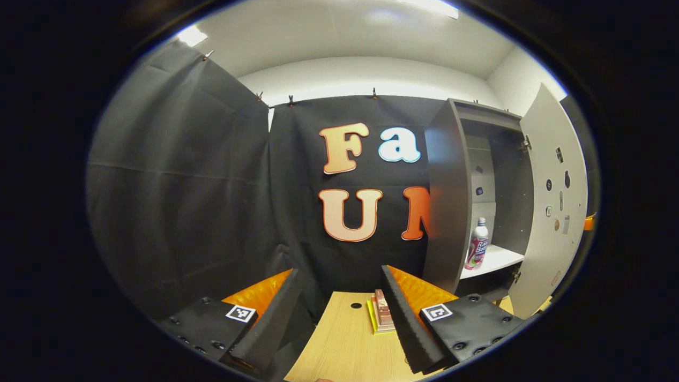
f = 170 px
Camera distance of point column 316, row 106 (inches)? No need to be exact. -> Estimated at 39in.
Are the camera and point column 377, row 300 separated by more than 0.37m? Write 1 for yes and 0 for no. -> 1
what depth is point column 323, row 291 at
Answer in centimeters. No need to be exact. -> Estimated at 94cm.
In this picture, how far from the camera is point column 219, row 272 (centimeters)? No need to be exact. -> Looks like 48cm.
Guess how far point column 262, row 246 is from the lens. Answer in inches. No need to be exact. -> About 32in.
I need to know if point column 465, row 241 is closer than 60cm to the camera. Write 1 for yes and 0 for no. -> 1
